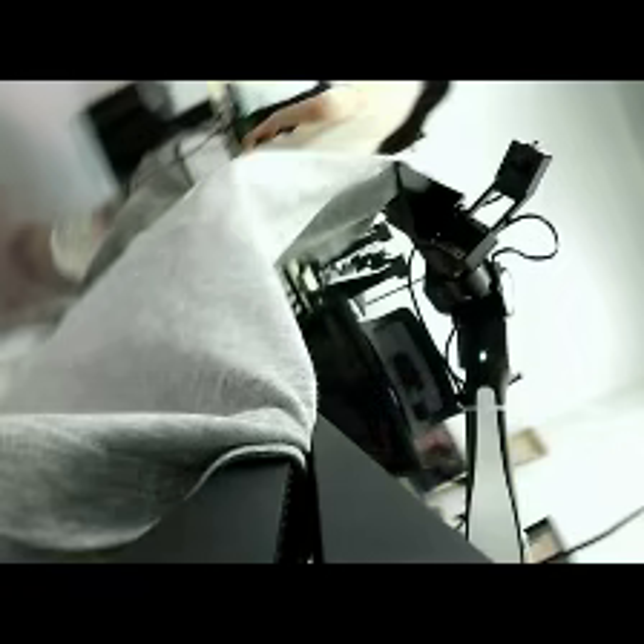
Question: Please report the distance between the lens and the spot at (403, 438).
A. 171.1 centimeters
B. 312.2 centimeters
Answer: A

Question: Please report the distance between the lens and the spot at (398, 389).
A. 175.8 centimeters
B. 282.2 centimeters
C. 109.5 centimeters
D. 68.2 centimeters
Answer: A

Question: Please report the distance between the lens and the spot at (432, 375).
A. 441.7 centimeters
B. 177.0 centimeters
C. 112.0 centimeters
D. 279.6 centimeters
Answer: B

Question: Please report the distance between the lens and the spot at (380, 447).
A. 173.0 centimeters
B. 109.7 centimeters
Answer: A

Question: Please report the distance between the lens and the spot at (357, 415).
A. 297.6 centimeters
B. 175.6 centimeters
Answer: B

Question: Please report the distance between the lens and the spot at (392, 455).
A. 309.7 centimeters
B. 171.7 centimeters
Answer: B

